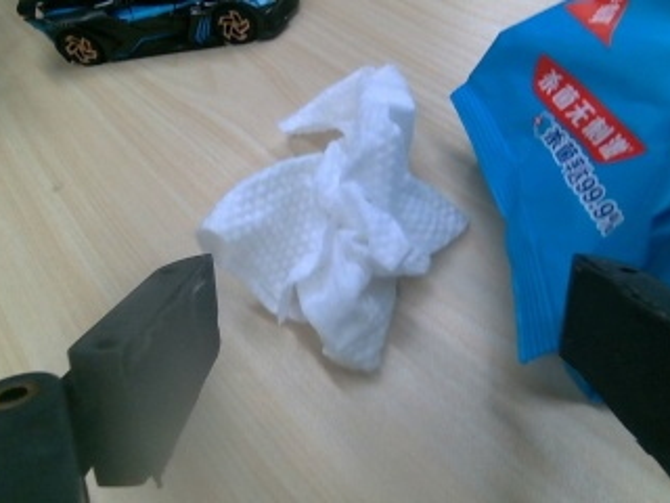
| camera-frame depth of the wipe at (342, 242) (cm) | 14 |
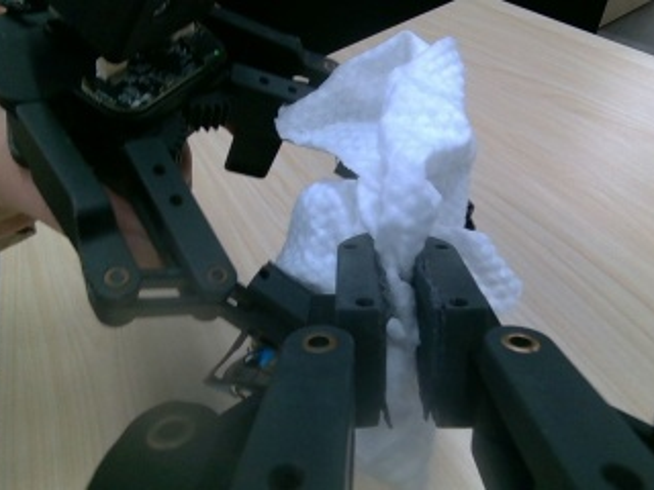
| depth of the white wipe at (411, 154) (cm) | 9 |
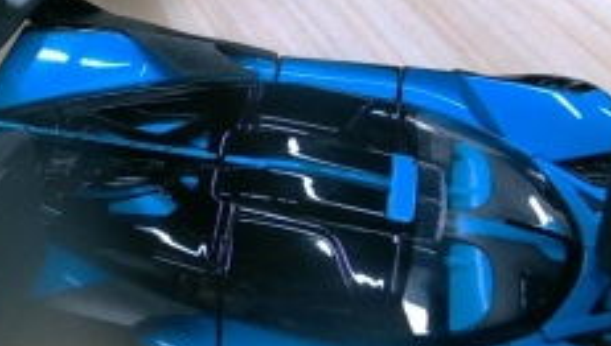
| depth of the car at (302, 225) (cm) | 9 |
